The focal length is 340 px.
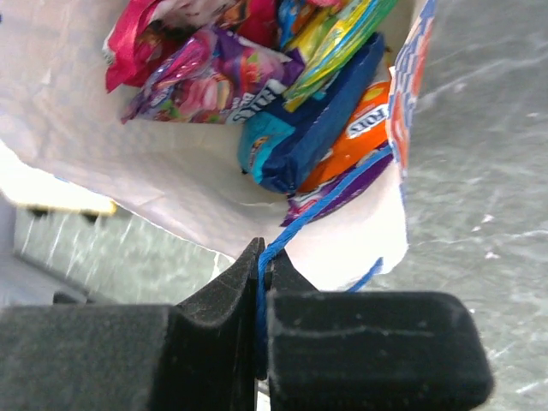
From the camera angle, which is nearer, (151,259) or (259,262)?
(259,262)

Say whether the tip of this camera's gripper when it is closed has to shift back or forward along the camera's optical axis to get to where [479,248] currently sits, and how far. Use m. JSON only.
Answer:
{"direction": "forward", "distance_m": 0.223}

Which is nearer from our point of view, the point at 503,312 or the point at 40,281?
the point at 503,312

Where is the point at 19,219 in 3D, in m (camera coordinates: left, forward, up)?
(0.552, 0.703, -0.035)

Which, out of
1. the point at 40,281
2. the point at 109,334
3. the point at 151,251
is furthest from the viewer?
the point at 40,281

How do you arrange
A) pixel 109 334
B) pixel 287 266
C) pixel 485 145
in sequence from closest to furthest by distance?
pixel 109 334 < pixel 287 266 < pixel 485 145

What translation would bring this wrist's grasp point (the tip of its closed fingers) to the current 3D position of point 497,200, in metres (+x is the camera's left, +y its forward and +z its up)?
(-0.238, 0.212, 0.019)

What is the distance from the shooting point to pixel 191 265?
20.99 inches

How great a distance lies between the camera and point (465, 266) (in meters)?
0.38

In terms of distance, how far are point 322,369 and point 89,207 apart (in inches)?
24.59

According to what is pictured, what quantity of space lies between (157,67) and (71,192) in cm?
40.3

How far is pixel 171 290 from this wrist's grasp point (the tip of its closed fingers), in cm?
45.9

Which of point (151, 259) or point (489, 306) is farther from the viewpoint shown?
point (151, 259)

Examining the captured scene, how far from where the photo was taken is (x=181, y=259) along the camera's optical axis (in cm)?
54.0

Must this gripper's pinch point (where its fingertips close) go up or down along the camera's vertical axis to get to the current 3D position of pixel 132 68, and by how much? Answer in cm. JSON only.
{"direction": "up", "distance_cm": 11.5}

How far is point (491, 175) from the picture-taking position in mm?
362

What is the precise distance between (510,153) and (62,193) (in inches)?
25.77

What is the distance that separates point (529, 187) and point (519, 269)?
0.292 feet

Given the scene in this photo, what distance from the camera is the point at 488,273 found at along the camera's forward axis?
1.218 ft

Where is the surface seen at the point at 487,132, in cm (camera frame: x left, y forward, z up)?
(-22.4, 36.0, 7.6)

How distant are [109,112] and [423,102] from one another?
1.063ft

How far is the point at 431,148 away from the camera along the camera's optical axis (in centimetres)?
38.3

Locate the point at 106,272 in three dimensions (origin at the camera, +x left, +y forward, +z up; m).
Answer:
(0.318, 0.611, -0.127)

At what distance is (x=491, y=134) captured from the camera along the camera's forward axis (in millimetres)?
358

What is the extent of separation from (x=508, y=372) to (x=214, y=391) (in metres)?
0.45

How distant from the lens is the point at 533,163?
0.35m

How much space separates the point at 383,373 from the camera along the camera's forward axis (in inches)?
1.17
